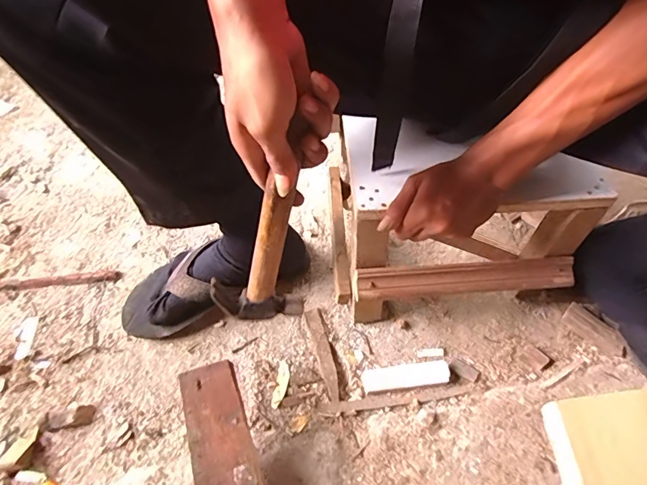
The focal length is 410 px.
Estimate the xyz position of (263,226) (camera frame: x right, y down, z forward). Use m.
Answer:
(-0.054, -0.014, 0.375)

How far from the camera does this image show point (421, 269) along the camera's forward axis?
0.512 meters

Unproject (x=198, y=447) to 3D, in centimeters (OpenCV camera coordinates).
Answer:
(-12.7, 20.9, 42.7)

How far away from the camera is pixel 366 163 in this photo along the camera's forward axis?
46.5 cm

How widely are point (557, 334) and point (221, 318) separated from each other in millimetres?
479

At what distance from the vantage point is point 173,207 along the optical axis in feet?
1.529

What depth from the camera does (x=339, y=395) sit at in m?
0.540

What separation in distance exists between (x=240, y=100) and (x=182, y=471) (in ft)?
1.351

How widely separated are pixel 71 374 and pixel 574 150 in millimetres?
654

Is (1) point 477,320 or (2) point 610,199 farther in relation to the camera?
(1) point 477,320

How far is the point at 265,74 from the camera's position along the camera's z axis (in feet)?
0.900

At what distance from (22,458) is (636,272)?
2.478 feet

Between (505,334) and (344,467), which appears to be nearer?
(344,467)

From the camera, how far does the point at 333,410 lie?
522 millimetres

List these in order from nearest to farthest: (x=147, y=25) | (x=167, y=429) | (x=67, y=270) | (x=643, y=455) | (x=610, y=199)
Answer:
1. (x=643, y=455)
2. (x=147, y=25)
3. (x=610, y=199)
4. (x=167, y=429)
5. (x=67, y=270)

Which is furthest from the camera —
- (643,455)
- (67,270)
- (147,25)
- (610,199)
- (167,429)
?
(67,270)

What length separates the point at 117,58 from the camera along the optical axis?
31.8 cm

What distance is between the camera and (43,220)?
717mm

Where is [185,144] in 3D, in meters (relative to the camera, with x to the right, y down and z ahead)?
(-0.136, -0.096, 0.415)

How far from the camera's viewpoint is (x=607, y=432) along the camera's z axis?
236 mm

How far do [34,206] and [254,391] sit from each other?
0.519 metres

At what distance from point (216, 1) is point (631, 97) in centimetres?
30.6
